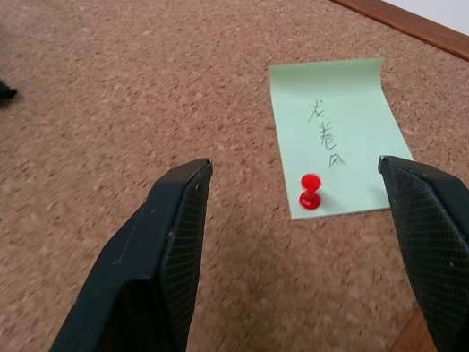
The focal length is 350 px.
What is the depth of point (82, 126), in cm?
15.1
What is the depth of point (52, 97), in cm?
16.3
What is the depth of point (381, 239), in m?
0.118
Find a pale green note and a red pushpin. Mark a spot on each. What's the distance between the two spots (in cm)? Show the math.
Pale green note: pixel (336, 125), depth ≈ 15.1 cm
Red pushpin: pixel (311, 200), depth ≈ 12.6 cm
Difference across the image ≈ 3.1 cm
Depth difference = 15.1 - 12.6 = 2.5 cm
Distance = √(difference across the image² + depth difference²) = √(3.1² + 2.5²) = 4.0 cm
